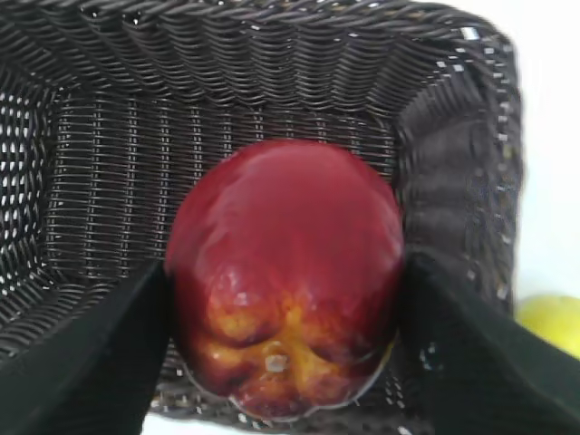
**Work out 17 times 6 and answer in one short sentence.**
17 times 6 is 102.

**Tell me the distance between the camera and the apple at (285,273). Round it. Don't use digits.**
nine centimetres

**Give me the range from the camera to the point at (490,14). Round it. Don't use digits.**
twenty-seven centimetres

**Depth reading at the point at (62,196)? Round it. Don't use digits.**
twenty-nine centimetres

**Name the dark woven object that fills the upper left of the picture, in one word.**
Basket

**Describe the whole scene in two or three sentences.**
A shiny dark red fruit that looks like an apple or plum is held over a dark woven basket by two dark, blurry gripper fingers. The basket sits on a white surface and looks otherwise empty. Part of a round yellow-green object is visible outside the basket at the right.

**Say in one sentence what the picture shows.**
The picture shows a gripper holding a shiny dark red fruit above a dark woven basket on a white surface.

